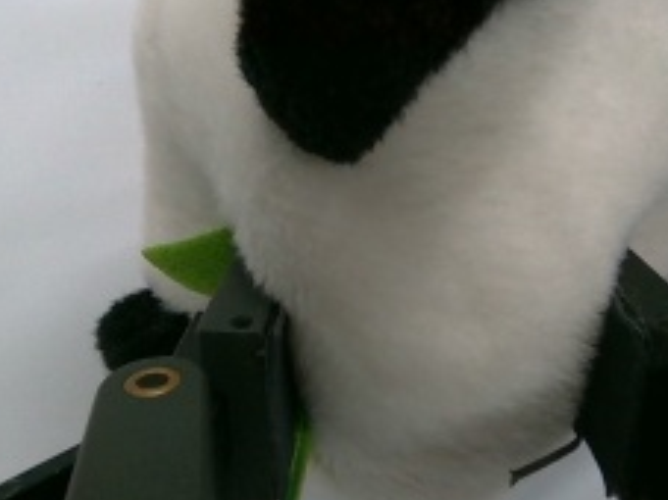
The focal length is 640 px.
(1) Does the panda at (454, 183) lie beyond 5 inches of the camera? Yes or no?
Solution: no
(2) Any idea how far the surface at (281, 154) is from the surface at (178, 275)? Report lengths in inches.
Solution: Best guess: 1.8 inches.
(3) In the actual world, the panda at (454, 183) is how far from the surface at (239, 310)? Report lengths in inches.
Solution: Close to 1.2 inches.
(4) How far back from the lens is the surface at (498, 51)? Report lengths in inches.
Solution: About 3.4 inches from the camera.
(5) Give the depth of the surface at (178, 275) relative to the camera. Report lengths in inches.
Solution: The depth is 4.7 inches.
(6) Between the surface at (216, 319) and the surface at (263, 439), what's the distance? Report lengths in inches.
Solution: 0.6 inches
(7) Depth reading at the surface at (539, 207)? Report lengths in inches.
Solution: 3.0 inches, roughly.
